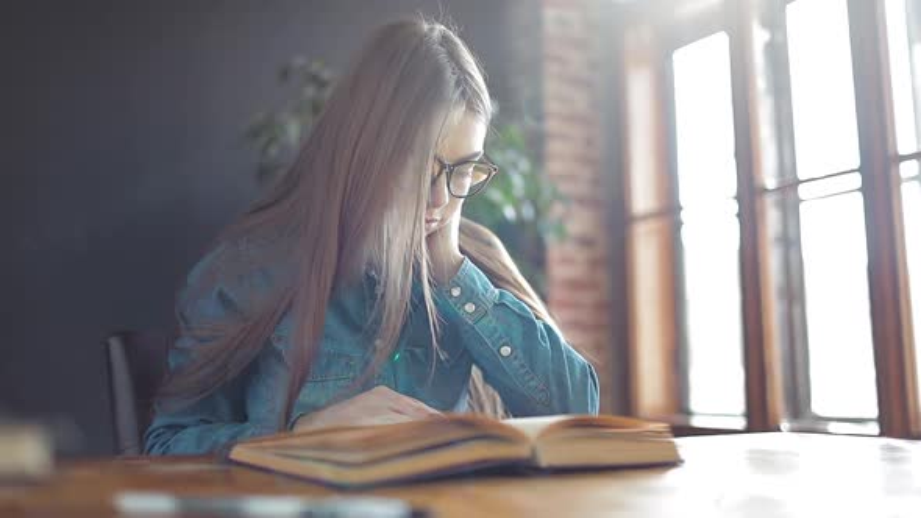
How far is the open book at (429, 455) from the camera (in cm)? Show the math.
Opposite edges: (230, 461), (671, 429)
Actual size ≈ 37.7 cm
Size in the image = sqrt((671 - 230)^2 + (461 - 429)^2) = 442 px
Focal length ≈ 880 px
Distance = focal length * actual size / size in the image = 880 * 37.7 / 442 = 75.1 cm
